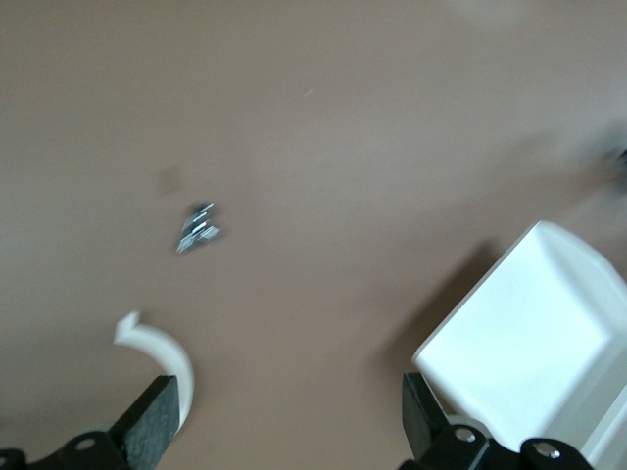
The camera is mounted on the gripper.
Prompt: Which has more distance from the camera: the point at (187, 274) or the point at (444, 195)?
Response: point at (444, 195)

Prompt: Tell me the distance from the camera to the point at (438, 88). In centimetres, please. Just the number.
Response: 56.3

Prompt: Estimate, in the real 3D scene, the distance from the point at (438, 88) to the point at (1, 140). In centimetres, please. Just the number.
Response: 56.3

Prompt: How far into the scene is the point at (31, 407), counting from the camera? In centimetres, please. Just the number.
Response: 42.7

